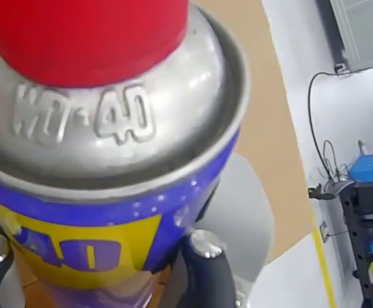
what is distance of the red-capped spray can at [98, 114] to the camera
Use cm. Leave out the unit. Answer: 5.8
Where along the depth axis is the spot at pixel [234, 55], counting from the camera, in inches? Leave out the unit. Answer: 3.1
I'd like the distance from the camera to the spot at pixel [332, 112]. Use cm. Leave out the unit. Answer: 299.2
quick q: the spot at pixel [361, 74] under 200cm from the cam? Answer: No.
